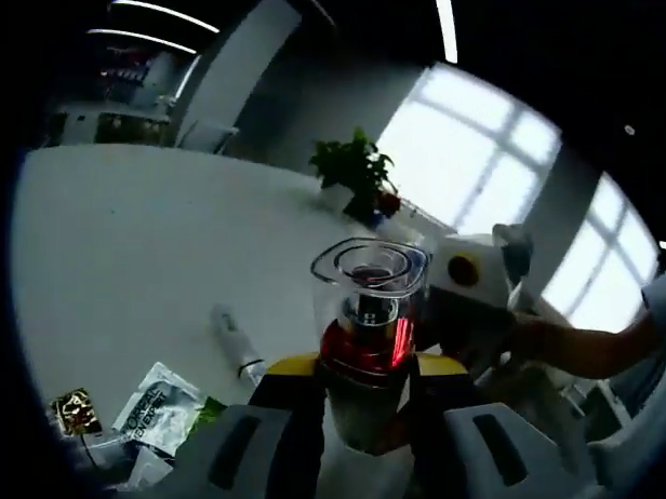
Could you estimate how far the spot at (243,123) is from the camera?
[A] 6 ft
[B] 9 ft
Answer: B
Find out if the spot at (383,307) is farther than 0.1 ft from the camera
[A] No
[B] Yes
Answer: B
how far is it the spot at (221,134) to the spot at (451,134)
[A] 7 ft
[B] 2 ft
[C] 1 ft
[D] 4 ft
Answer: A
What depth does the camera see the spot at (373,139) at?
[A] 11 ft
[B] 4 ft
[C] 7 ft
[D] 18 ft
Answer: C
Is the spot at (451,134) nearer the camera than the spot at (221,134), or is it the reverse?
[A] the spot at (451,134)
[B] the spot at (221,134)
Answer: B
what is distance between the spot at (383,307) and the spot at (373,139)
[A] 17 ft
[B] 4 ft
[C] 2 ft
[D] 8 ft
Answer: D
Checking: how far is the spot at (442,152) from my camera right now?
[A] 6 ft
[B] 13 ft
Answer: A
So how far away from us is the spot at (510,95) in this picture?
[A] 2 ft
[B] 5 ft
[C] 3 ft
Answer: B
